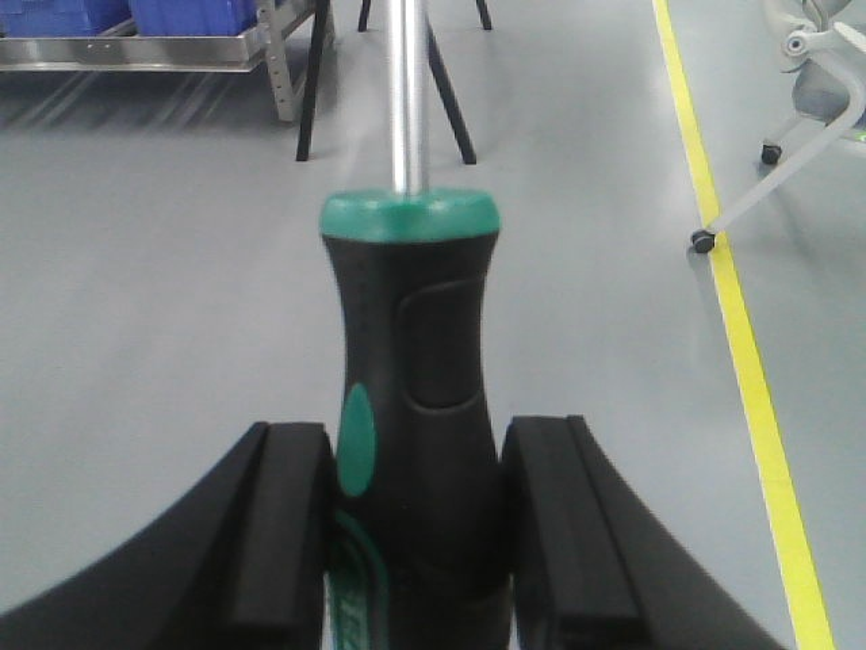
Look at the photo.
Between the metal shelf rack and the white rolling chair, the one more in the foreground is the white rolling chair.
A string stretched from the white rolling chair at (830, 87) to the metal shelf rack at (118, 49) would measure 1883 mm.
